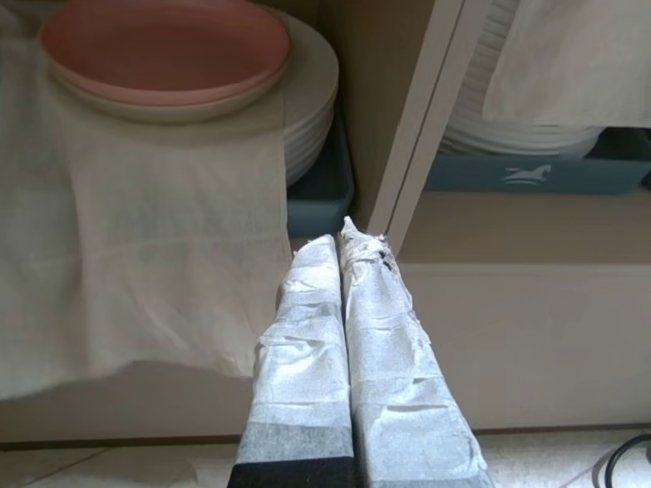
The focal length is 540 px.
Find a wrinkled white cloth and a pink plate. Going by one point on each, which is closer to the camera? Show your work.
Wrinkled white cloth: at (50, 248), depth ~ 38.2 cm
Pink plate: at (154, 44), depth ~ 44.2 cm
Depths: 38.2 < 44.2
Closer: wrinkled white cloth
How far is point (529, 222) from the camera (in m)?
0.456
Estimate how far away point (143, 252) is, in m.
0.387
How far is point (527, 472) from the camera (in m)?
0.728
